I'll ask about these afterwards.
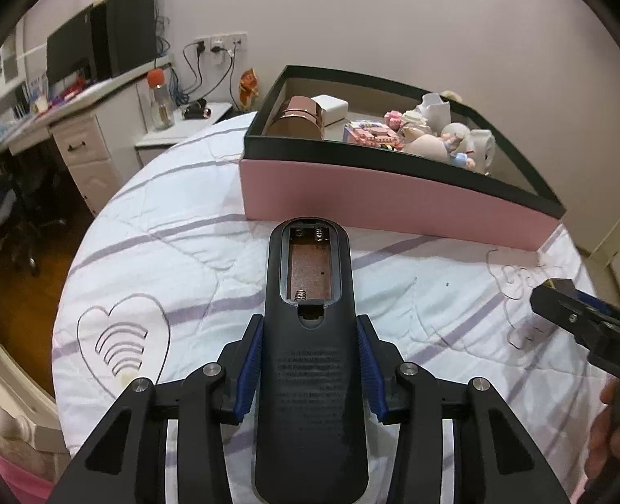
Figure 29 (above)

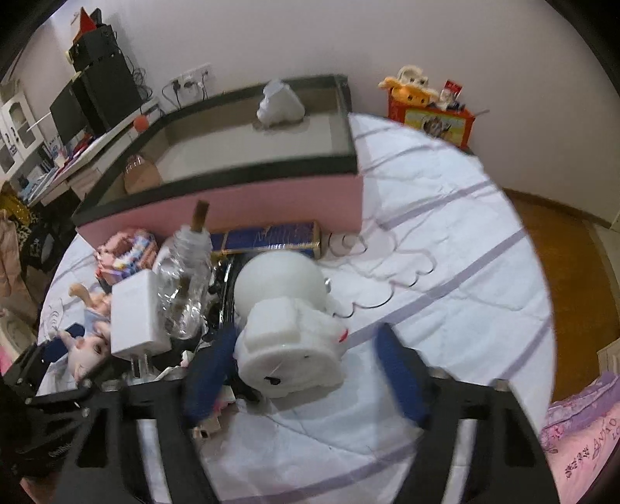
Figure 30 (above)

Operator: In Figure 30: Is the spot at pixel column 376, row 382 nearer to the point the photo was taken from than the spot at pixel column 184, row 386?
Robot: Nope.
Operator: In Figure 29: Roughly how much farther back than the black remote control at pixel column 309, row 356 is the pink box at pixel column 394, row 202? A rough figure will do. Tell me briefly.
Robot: By about 2 in.
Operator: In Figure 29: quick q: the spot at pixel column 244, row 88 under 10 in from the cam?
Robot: Nope.
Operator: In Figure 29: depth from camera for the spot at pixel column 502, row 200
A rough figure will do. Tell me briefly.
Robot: Approximately 5 in.
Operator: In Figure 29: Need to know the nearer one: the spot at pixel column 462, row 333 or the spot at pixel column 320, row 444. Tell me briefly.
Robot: Looks like the spot at pixel column 320, row 444.
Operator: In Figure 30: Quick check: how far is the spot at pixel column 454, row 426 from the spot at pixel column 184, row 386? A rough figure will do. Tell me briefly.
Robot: approx 4 in
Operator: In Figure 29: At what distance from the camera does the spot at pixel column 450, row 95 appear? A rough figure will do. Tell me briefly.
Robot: Maybe 27 in.
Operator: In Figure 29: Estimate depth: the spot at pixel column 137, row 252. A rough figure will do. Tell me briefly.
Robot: Roughly 5 in.
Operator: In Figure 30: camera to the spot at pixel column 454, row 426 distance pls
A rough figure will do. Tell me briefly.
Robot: Maybe 2 in.
